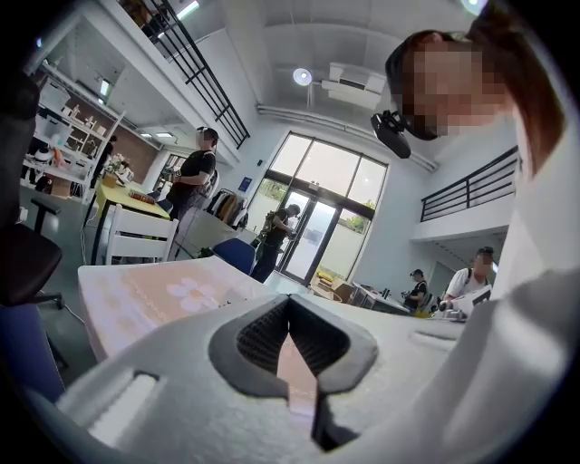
**Question:** What's the camera depth reading for the point at [352, 299]? Reply in plain English.
**Answer:** About 8.8 ft.

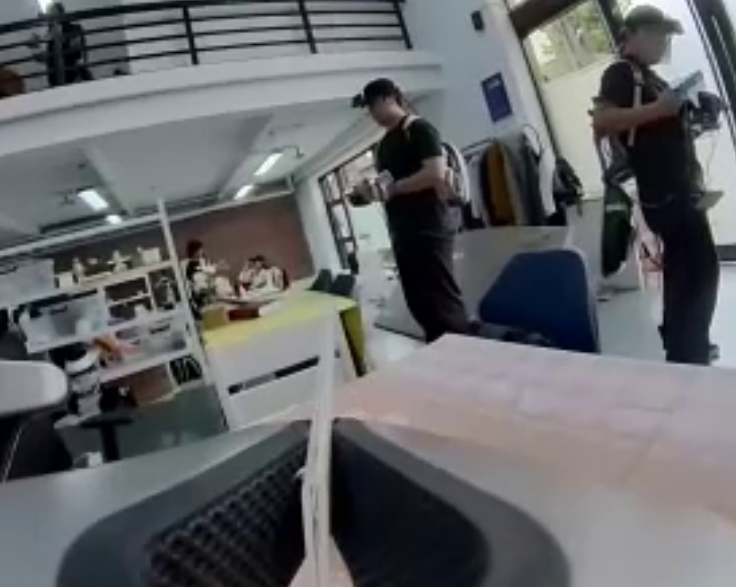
**Question:** What's the camera depth reading for the point at [572, 195]? Reply in plain English.
**Answer:** About 10.5 ft.

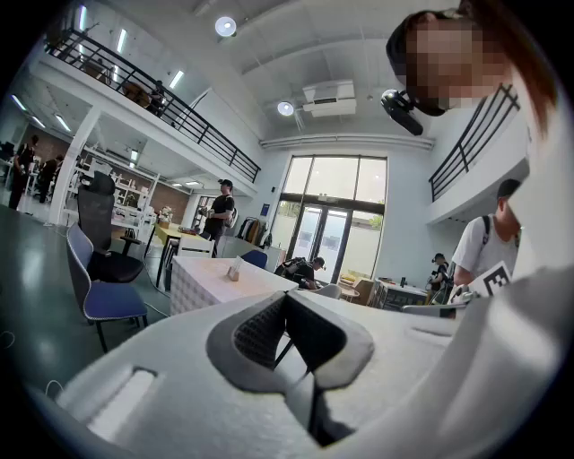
**Question:** What's the camera depth reading for the cloth-covered table at [211, 285]? Reply in plain English.
**Answer:** About 2.0 ft.

